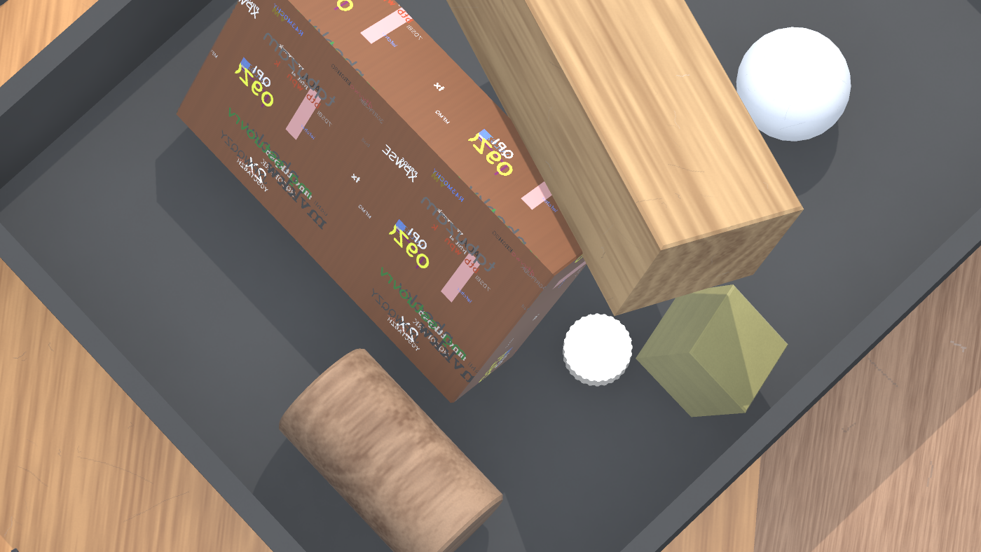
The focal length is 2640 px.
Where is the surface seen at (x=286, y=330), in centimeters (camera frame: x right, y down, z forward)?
(-8.2, 2.2, 106.6)

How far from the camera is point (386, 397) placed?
1.020m

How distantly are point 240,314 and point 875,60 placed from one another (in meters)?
0.281

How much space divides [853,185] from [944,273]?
0.299 ft

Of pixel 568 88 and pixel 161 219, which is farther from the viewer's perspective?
pixel 161 219

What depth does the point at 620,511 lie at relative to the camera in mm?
1052

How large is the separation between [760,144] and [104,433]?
29.2cm

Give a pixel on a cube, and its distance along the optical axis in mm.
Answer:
[712, 352], 1014 mm

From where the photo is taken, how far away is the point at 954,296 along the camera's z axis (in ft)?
3.517

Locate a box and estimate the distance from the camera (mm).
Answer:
(389, 176), 999 mm

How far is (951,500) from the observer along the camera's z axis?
3.465 ft

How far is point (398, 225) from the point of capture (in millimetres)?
1008

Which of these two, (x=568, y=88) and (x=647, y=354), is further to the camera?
(x=647, y=354)

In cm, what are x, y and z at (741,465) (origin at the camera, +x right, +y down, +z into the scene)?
(9.3, 7.1, 98.3)

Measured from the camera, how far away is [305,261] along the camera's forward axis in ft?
3.515

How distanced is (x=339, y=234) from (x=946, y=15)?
10.65 inches

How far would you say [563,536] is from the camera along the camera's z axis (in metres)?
1.050

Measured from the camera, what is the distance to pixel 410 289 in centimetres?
102.1
